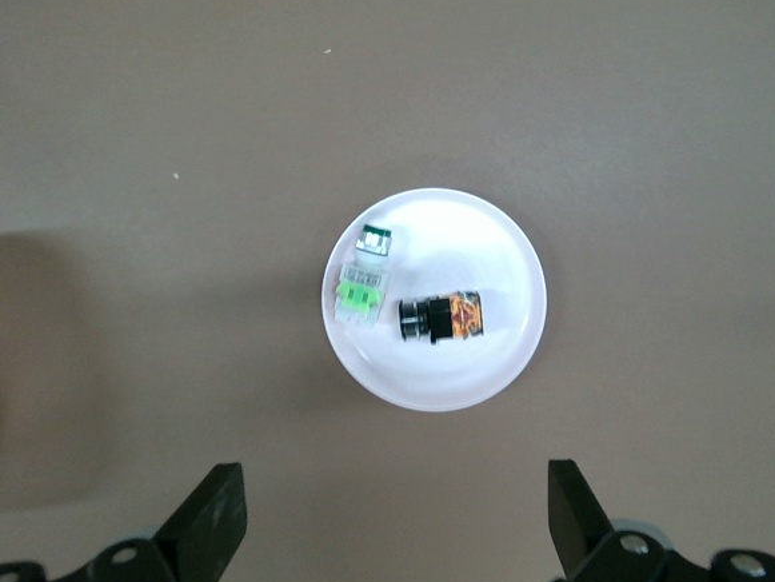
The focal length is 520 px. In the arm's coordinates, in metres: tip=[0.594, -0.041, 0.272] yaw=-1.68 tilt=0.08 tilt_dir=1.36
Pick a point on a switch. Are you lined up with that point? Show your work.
Switch: at (442, 318)
Where the gripper would land: (438, 322)
Offset right in the picture: about 0.003 m
Offset up in the picture: about 0.003 m
Picture right, in the arm's axes = (cos(yaw), sin(yaw)) = (cos(-1.68), sin(-1.68)) = (-0.109, -0.994)
Picture up, in the arm's axes = (-sin(yaw), cos(yaw)) = (0.994, -0.109)
Move = offset right * picture right + offset up * picture up = 0.003 * (-0.109, -0.994) + 0.003 * (0.994, -0.109) = (0.003, -0.003) m
Goal = tip + move = (0.594, -0.041) + (0.003, -0.003) = (0.597, -0.044) m
Distance to move = sqrt(0.003^2 + (-0.003)^2) = 0.004 m
Lined up (within 0.02 m)? 0.004 < 0.02, so yes
